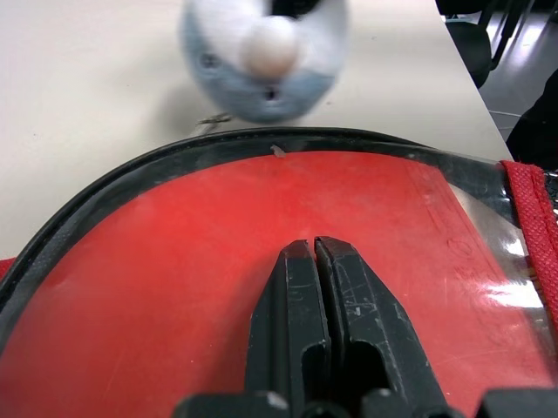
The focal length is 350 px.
| the table tennis paddle at (175, 288) depth estimate | 101 mm |
| the spot at pixel (296, 246) depth from viewpoint | 94 mm |
| 3D dist the table tennis paddle at (175, 288) to the spot at pixel (146, 117) | 108 mm |
| depth reading for the spot at pixel (377, 164) | 132 mm |
| farther object (the spot at pixel (222, 77) | the spot at pixel (491, 387)) | The spot at pixel (222, 77) |
| the spot at pixel (436, 222) depth estimate | 119 mm |
